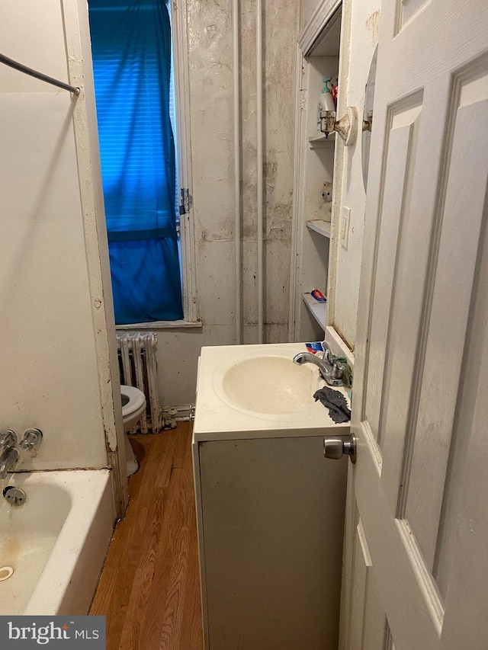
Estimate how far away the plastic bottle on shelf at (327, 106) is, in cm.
198.0
